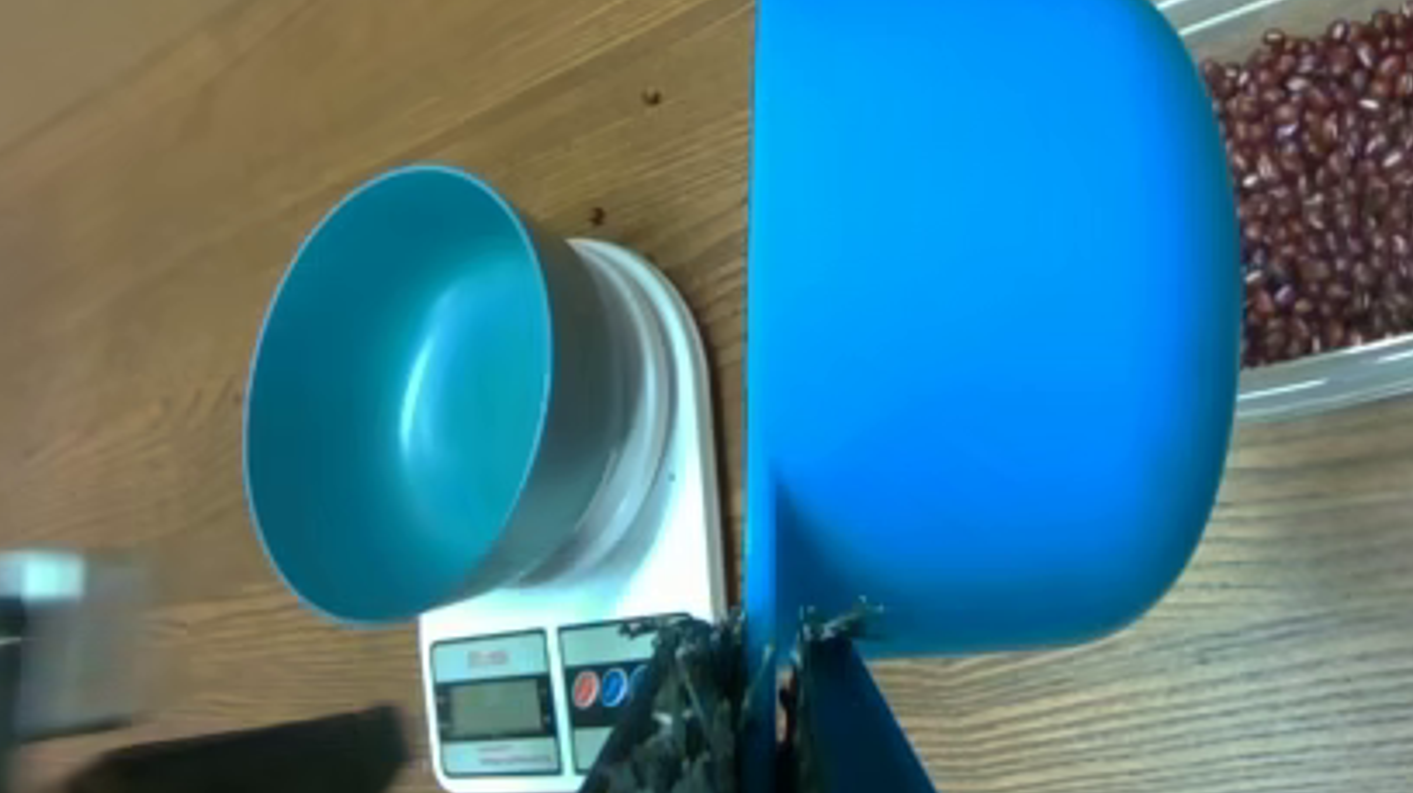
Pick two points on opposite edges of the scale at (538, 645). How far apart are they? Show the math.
Actual span ≈ 20.4 cm
Edges: (499, 792), (691, 321)
Span in pixels = √((691 - 499)² + (792 - 321)²) = 509 px
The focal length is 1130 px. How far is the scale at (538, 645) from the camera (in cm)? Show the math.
Distance from the camera = focal length · actual span / span in pixels = 1130 · 20.4 / 509 = 45.3 cm
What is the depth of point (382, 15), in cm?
63.0
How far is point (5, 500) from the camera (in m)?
0.735
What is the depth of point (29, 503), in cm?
71.8
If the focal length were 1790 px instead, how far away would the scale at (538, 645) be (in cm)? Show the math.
Distance from the camera = focal length · actual span / span in pixels = 1790 · 20.4 / 509 = 71.7 cm
